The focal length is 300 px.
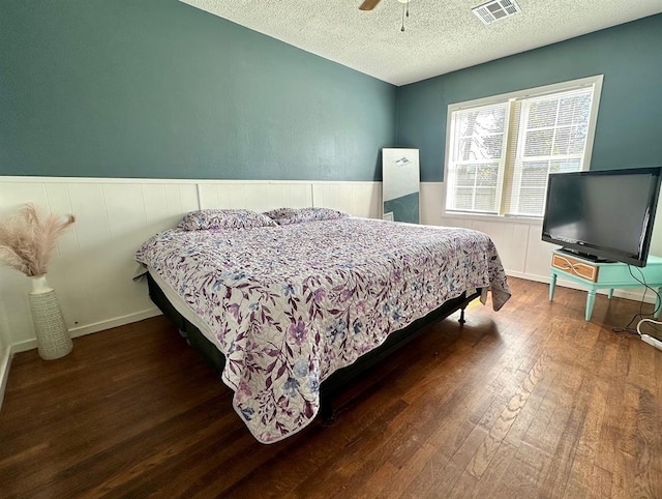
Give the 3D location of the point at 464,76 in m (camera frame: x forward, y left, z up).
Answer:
(3.78, -1.68, 2.18)

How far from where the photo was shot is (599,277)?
2.34 metres

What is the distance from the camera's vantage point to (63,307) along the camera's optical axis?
218 cm

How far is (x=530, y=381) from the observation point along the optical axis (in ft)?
5.61

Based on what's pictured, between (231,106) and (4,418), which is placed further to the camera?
(231,106)

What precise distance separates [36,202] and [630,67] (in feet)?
16.2

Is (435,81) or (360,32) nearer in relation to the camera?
(360,32)

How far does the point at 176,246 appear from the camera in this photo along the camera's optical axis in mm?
1892

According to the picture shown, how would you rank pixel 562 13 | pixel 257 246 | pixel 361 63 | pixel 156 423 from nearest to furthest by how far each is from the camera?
pixel 156 423 → pixel 257 246 → pixel 562 13 → pixel 361 63

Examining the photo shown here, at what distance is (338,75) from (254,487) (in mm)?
3983

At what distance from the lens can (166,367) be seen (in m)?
1.86

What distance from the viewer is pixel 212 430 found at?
4.52 feet

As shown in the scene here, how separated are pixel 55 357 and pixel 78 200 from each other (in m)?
1.07

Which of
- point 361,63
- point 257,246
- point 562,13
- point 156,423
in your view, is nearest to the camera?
point 156,423

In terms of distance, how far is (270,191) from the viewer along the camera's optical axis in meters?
3.23

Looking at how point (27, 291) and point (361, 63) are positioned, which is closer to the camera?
point (27, 291)

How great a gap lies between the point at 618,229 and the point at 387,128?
3081 mm

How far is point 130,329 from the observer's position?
237 centimetres

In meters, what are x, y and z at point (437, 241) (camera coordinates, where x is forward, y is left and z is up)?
(2.01, -0.71, 0.05)

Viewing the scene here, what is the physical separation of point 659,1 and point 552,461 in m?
3.51

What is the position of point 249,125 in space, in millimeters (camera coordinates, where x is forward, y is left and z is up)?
(2988, 808, 1231)

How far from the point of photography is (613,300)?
287cm

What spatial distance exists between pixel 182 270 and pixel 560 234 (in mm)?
3141
